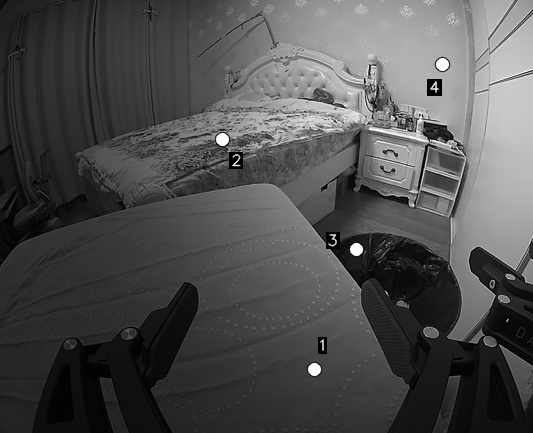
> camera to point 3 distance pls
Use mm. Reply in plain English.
Point 3 lies at roughly 449mm from the camera.
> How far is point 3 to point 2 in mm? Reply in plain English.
Between point 3 and point 2, the distance is 700mm.
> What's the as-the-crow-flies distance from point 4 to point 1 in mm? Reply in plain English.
The direct distance between point 4 and point 1 works out to 2289mm.
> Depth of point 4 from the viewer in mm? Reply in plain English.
Along the camera's viewing axis, point 4 is 1223mm out.
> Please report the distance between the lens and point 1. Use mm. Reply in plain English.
Point 1 appears at a camera distance of 170mm.
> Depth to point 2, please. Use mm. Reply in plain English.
Point 2 sits 910mm from the camera.
